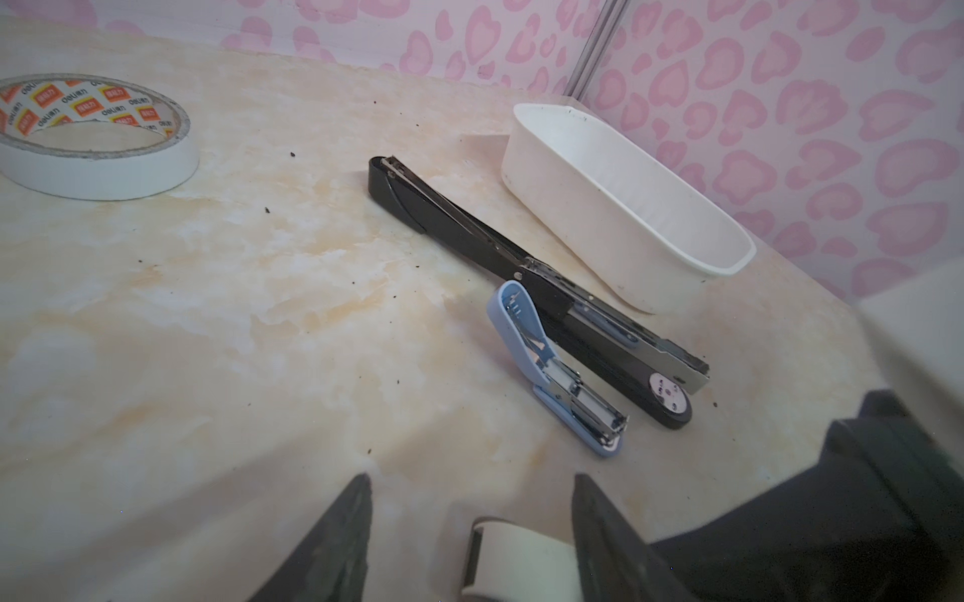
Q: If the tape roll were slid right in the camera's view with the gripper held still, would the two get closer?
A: yes
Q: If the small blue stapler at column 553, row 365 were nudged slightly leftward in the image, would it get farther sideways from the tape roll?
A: no
